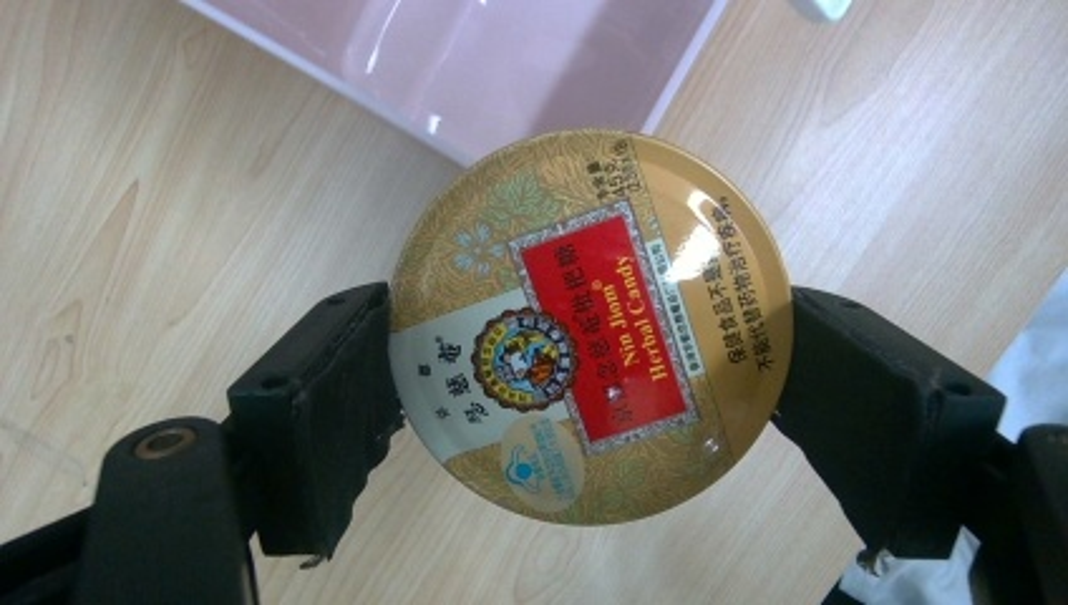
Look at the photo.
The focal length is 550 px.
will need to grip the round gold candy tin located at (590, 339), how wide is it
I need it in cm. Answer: About 6.8cm.
